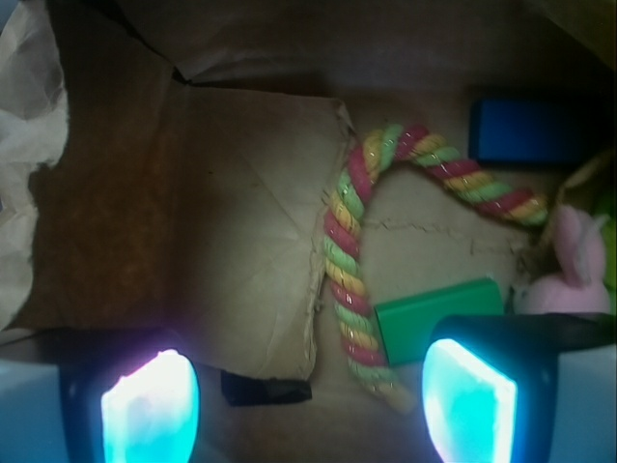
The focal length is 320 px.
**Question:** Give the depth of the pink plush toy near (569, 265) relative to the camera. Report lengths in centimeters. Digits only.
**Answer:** 12.4

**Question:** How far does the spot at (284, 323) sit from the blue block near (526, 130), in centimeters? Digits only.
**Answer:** 15.8

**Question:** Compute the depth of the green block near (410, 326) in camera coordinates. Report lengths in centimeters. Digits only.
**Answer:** 16.1

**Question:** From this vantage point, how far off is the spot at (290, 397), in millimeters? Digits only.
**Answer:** 170

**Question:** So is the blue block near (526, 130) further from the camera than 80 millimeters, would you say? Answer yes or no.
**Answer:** Yes

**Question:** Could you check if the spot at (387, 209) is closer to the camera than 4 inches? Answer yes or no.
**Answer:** No

